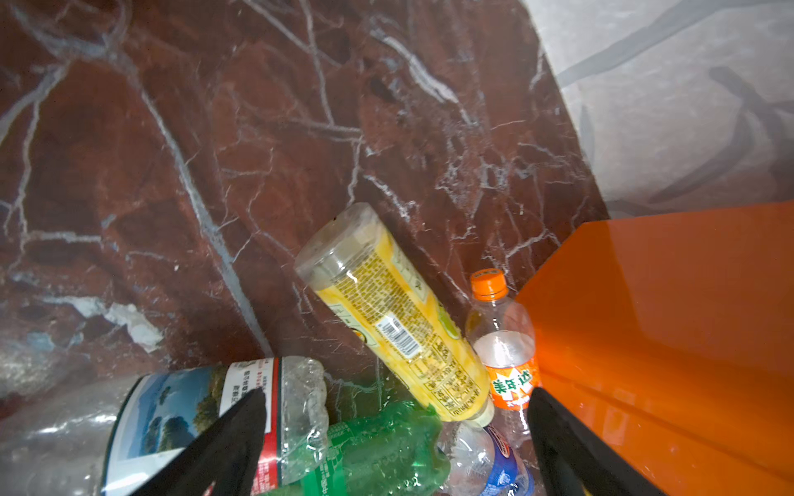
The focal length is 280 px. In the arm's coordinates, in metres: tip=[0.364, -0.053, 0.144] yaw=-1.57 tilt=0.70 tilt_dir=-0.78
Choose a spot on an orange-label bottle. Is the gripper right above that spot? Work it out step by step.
Orange-label bottle: pixel (514, 381)
Where the gripper would land: (300, 322)
Offset right in the picture ≈ 0.169 m
Offset up in the picture ≈ -0.058 m
Picture right, in the arm's axes = (cos(yaw), sin(yaw)) = (cos(-1.57), sin(-1.57)) = (0.001, -1.000)
Picture up, in the arm's axes = (-sin(yaw), cos(yaw)) = (1.000, 0.001)
Move = offset right * picture right + offset up * picture up = 0.169 * (0.001, -1.000) + (-0.058) * (1.000, 0.001) = (-0.058, -0.169) m
New position = tip + move = (0.364, -0.053) + (-0.058, -0.169) = (0.306, -0.222) m
Distance to move = sqrt((-0.058)^2 + (-0.169)^2) = 0.179 m
Lined up (within 0.02 m)? 0.179 >= 0.02, so no
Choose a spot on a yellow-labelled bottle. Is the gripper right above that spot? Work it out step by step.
Yellow-labelled bottle: pixel (354, 265)
Where the gripper would land: (300, 322)
Offset right in the picture ≈ 0.015 m
Offset up in the picture ≈ 0.042 m
Picture right, in the arm's axes = (cos(yaw), sin(yaw)) = (cos(-1.57), sin(-1.57)) = (0.001, -1.000)
Picture up, in the arm's axes = (-sin(yaw), cos(yaw)) = (1.000, 0.001)
Move = offset right * picture right + offset up * picture up = 0.015 * (0.001, -1.000) + 0.042 * (1.000, 0.001) = (0.042, -0.015) m
New position = tip + move = (0.364, -0.053) + (0.042, -0.015) = (0.406, -0.068) m
Distance to move = sqrt(0.042^2 + (-0.015)^2) = 0.045 m
Lined up (within 0.02 m)? 0.045 >= 0.02, so no
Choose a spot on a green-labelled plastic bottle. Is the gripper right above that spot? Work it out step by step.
Green-labelled plastic bottle: pixel (384, 459)
Where the gripper would land: (300, 322)
Offset right in the picture ≈ 0.046 m
Offset up in the picture ≈ -0.086 m
Picture right, in the arm's axes = (cos(yaw), sin(yaw)) = (cos(-1.57), sin(-1.57)) = (0.001, -1.000)
Picture up, in the arm's axes = (-sin(yaw), cos(yaw)) = (1.000, 0.001)
Move = offset right * picture right + offset up * picture up = 0.046 * (0.001, -1.000) + (-0.086) * (1.000, 0.001) = (-0.086, -0.046) m
New position = tip + move = (0.364, -0.053) + (-0.086, -0.046) = (0.278, -0.099) m
Distance to move = sqrt((-0.086)^2 + (-0.046)^2) = 0.098 m
Lined up (within 0.02 m)? 0.098 >= 0.02, so no
